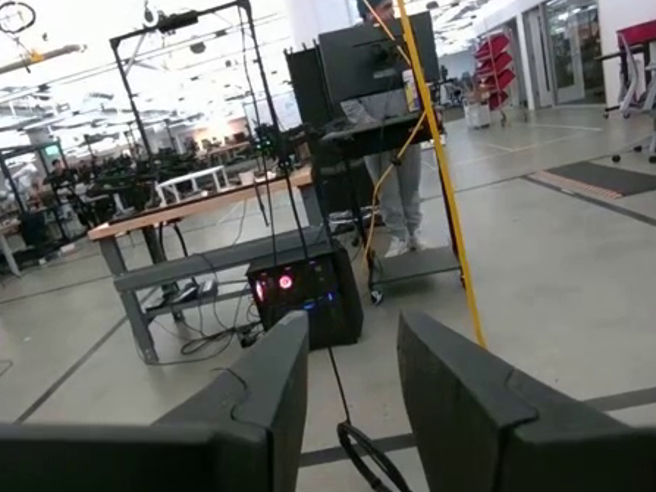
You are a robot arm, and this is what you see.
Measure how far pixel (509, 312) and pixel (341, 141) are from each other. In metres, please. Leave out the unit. 1.158
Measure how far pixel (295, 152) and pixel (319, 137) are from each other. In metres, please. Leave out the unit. 0.171
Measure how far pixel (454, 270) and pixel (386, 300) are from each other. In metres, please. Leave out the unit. 0.470
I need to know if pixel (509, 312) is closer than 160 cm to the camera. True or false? False.
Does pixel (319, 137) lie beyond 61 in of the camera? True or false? True.
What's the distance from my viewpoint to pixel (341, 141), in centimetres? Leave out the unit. 242.7
